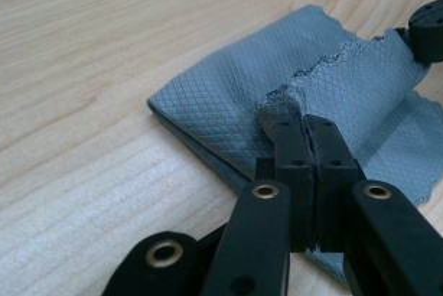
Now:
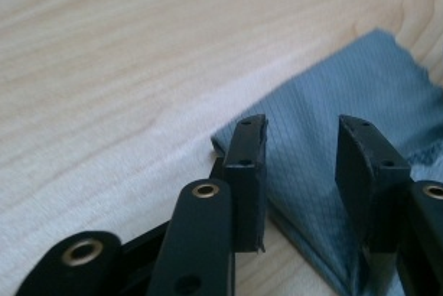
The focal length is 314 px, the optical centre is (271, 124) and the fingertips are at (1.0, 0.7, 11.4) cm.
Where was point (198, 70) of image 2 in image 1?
[138, 51]
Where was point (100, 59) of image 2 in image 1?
[37, 48]
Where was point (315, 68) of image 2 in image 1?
[248, 37]
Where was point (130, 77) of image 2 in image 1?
[70, 61]
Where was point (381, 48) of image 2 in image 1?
[311, 18]
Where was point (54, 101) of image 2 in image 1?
out of view
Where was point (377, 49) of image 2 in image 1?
[307, 19]
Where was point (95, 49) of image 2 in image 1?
[32, 39]
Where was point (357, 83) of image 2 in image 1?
[286, 45]
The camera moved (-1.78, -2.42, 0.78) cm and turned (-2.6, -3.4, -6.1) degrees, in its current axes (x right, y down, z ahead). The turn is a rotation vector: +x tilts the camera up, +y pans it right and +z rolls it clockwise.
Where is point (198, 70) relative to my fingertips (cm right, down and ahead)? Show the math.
Same point in image 1: (138, 51)
Lens distortion: small
Without the rotation = (138, 51) rotated by (2.6, 3.4, 6.1) degrees = (167, 25)
Shift in y = 25 − 70 = -45 px
Pixels from centre = 25 − 124 = -99 px
Depth = (focal length × move down − pixels from centre × move ahead) ÷ shift = (314 × (-2.42) − (-99) × 0.78) ÷ (-45) = (-759.88 − (-77.22)) ÷ (-45) = -682.66 ÷ (-45) = 15.2 cm
Right of the camera = (x − centre x) × depth ÷ focal length = (198 − 271) × 15.2 ÷ 314 = -3.5 cm
Down from the camera = (y − centre y) × depth ÷ focal length = (70 − 124) × 15.2 ÷ 314 = -2.6 cm
From the fingertips = (right, down, depth) − fingertips = (-3.5, -2.6, 15.2) − (1.0, 0.7, 11.4) = (-4.5, -3.3, 3.8) cm
Between the fingers? no
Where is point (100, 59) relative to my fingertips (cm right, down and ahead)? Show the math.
Same point in image 1: (37, 48)
Lens distortion: small
Without the rotation = (37, 48) rotated by (2.6, 3.4, 6.1) degrees = (72, 13)
Shift in y = 13 − 59 = -46 px
Pixels from centre = 13 − 124 = -111 px
Depth = (focal length × move down − pixels from centre × move ahead) ÷ shift = (314 × (-2.42) − (-111) × 0.78) ÷ (-46) = (-759.88 − (-86.58)) ÷ (-46) = -673.3 ÷ (-46) = 14.6 cm
Right of the camera = (x − centre x) × depth ÷ focal length = (100 − 271) × 14.6 ÷ 314 = -8.0 cm
Down from the camera = (y − centre y) × depth ÷ focal length = (59 − 124) × 14.6 ÷ 314 = -3.0 cm
From the fingertips = (right, down, depth) − fingertips = (-8.0, -3.0, 14.6) − (1.0, 0.7, 11.4) = (-9.0, -3.7, 3.2) cm
Between the fingers? no
